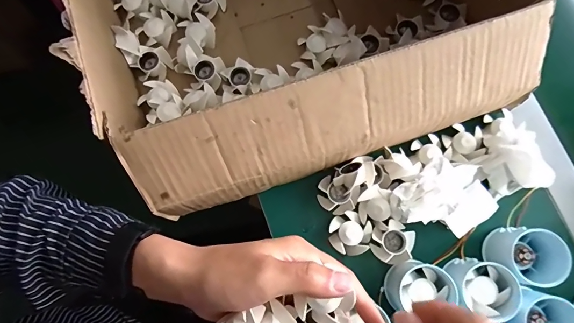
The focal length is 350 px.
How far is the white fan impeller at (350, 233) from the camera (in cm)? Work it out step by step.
Edge pixels: (350, 210), (350, 256)
Real size: about 4.7 cm
Size in the image = 256 - 210 = 46 px
Distance = focal length * real size / size in the image = 350 * 4.7 / 46 = 35.8 cm
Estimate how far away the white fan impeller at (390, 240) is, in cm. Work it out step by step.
Edge pixels: (369, 244), (414, 243)
Real size: about 4.7 cm
Size in the image = sqrt((414 - 369)^2 + (244 - 243)^2) = 45 px
Distance = focal length * real size / size in the image = 350 * 4.7 / 45 = 36.6 cm
